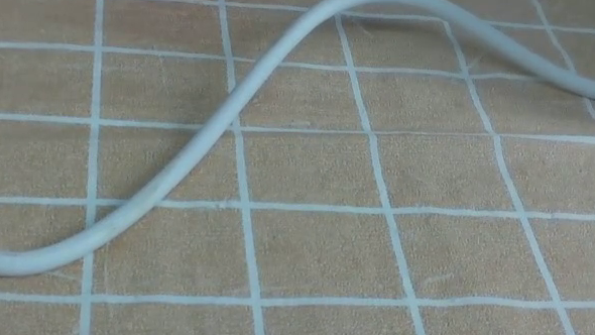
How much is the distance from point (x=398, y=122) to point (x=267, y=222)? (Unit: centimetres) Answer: 7.9
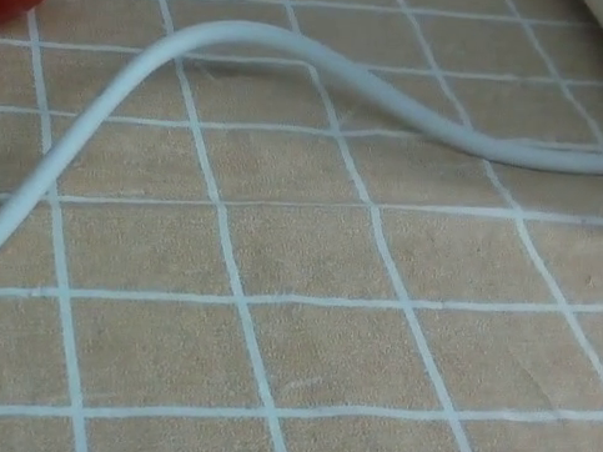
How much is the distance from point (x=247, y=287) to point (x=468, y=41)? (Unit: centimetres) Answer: 18.0
